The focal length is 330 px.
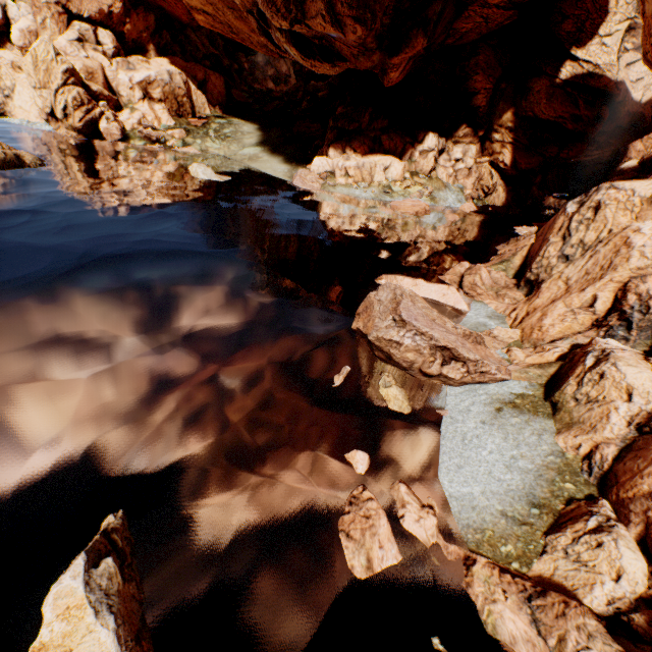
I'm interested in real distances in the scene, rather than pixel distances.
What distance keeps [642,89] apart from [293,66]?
56.2 metres

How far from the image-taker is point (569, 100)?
36.1 metres

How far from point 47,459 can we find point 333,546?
259 inches

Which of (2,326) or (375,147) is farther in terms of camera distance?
(375,147)

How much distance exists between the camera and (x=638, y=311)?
35.1 feet

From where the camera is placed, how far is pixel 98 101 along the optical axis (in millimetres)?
39000

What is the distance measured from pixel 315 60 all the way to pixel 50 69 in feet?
92.6

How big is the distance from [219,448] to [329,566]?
3.63 meters

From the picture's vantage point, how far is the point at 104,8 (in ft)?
134

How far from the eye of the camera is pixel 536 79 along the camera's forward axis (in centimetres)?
3650

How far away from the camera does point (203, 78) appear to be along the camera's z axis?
48875mm

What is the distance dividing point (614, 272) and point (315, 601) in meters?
14.2

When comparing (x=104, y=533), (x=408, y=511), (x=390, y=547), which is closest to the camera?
(x=104, y=533)

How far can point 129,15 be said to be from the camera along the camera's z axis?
145ft

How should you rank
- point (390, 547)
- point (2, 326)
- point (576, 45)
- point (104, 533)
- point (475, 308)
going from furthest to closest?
point (576, 45) → point (475, 308) → point (2, 326) → point (390, 547) → point (104, 533)

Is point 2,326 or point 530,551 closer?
point 530,551

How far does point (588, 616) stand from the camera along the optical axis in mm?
5434

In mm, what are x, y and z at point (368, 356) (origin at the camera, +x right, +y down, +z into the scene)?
(1573, 1118, 12133)

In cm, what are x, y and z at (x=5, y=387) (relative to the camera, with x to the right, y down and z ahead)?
(-851, 164, 866)

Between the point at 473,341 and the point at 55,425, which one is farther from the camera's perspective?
the point at 473,341

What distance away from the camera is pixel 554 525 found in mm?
7273

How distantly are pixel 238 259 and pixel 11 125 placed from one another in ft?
137

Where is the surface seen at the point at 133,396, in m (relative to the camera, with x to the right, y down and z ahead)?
(-5.32, 1.96, 9.02)
